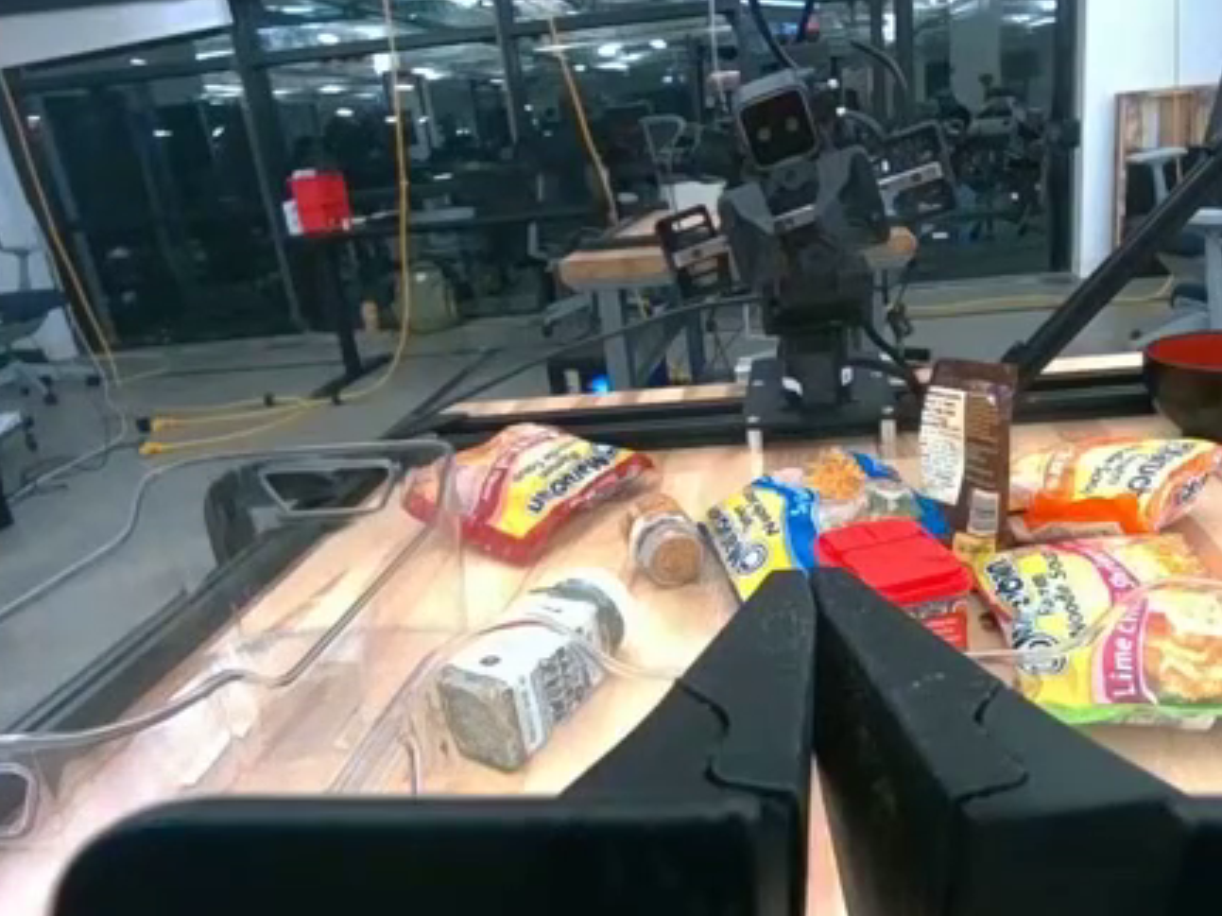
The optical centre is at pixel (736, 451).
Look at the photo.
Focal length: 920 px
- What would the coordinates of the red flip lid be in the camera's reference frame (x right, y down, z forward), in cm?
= [6.3, 4.3, 39.1]
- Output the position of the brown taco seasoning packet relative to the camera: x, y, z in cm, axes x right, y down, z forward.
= [13.5, -1.4, 53.6]
